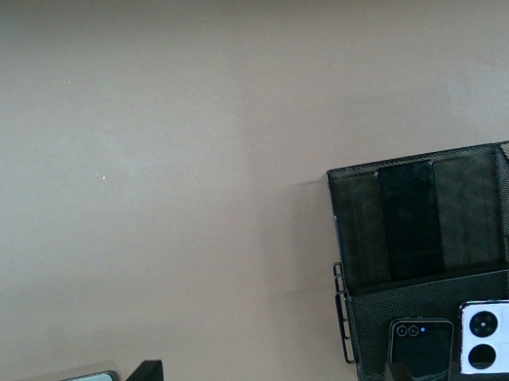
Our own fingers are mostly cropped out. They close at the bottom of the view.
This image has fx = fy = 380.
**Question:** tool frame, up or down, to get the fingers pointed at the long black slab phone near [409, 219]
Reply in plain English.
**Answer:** Go up.

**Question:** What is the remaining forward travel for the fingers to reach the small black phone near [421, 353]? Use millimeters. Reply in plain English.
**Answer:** Something like 253 mm.

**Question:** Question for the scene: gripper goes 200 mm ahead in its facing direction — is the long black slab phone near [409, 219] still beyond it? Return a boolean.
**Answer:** True

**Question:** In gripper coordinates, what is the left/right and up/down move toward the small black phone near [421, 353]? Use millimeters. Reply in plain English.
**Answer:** Go 149 mm right and 105 mm down.

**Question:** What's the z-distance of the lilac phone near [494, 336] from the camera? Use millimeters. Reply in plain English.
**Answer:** It's roughly 428 mm from the lens.

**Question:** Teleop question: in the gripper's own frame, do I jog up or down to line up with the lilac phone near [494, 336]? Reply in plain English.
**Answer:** The gripper should go down.

